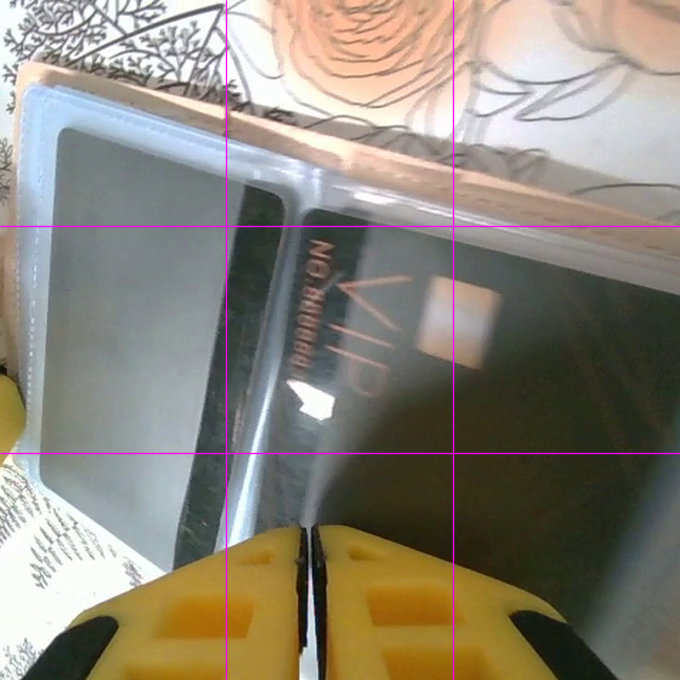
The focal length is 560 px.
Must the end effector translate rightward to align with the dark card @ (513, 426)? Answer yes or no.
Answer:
Yes.
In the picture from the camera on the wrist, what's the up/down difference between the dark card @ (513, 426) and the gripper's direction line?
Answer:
Up by 2.8 centimeters.
